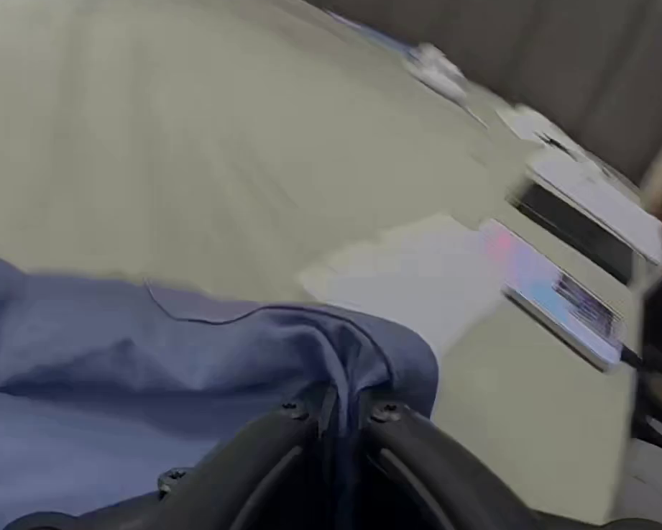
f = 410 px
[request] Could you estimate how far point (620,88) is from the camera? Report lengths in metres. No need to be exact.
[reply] Close to 0.52 metres.
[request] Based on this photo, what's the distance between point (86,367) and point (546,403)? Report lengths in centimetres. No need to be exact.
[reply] Best guess: 25 centimetres.
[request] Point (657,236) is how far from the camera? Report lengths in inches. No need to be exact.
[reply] Close to 17 inches.
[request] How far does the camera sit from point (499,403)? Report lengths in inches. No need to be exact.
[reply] Maybe 9 inches.
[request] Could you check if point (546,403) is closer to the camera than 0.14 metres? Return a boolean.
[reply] false
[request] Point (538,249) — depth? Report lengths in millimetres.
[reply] Maybe 335 millimetres.
